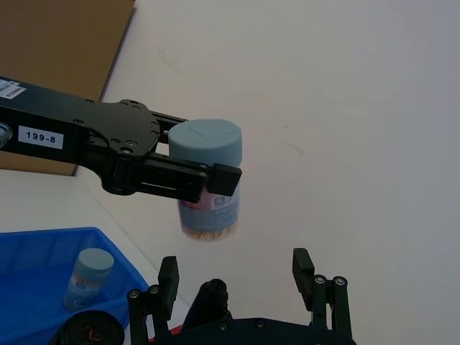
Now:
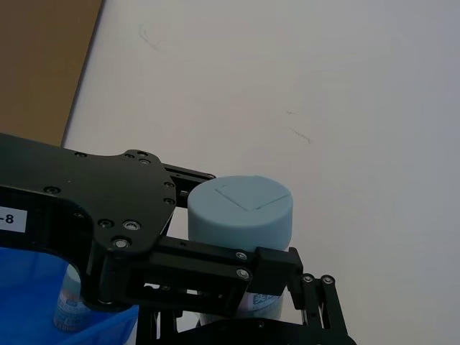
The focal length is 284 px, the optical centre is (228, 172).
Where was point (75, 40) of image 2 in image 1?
[101, 57]
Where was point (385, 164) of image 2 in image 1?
[367, 175]
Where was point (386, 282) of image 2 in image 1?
[365, 283]
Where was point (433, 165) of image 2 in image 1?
[408, 176]
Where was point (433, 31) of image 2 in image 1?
[410, 58]
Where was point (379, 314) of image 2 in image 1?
[359, 313]
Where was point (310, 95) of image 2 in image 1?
[303, 112]
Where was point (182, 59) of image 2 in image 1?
[194, 76]
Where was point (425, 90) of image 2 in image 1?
[403, 110]
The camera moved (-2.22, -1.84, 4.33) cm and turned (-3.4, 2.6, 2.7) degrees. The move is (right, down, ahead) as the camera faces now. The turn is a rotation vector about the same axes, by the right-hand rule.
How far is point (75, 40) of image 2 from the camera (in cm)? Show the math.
In image 1: (101, 57)
Lens distortion: small
With the camera's turn undone = (101, 57) rotated by (3.4, -2.6, -2.7) degrees = (76, 41)
Disparity in x = 76 − 75 = 1 px, too small to triangulate
Depth by eye ≈ 62.9 cm
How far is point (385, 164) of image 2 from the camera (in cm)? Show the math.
In image 1: (367, 175)
Lens distortion: small
With the camera's turn undone = (367, 175) rotated by (3.4, -2.6, -2.7) degrees = (351, 152)
Disparity in x = 351 − 385 = -34 px
Pixels from centre = 351 − 228 = 123 px
Depth = (focal length × move right − pixels from centre × move ahead) ÷ disparity = (284 × (-2.22) − 123 × 4.33) ÷ (-34) = (-630.48 − 532.59) ÷ (-34) = -1163.07 ÷ (-34) = 34.2 cm
